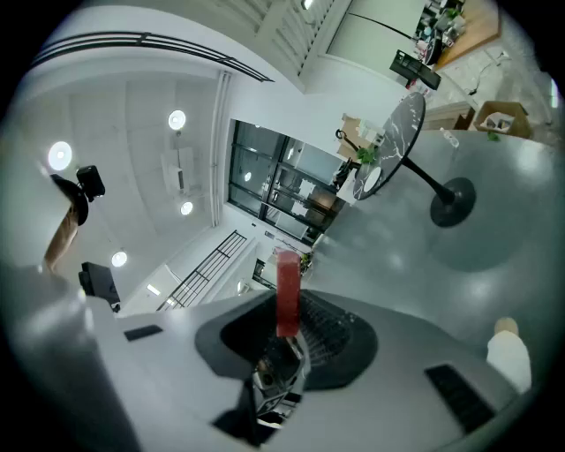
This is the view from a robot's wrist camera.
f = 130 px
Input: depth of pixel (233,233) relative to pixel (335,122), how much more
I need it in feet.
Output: ~11.2 feet
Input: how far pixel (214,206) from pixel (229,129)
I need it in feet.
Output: ~10.6 feet
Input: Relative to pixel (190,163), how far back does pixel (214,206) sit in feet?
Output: ~5.4 feet
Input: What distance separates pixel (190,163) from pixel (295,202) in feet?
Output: ~13.3 feet
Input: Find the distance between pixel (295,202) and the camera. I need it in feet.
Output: ~15.6 feet
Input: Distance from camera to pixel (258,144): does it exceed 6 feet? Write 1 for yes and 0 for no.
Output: 1
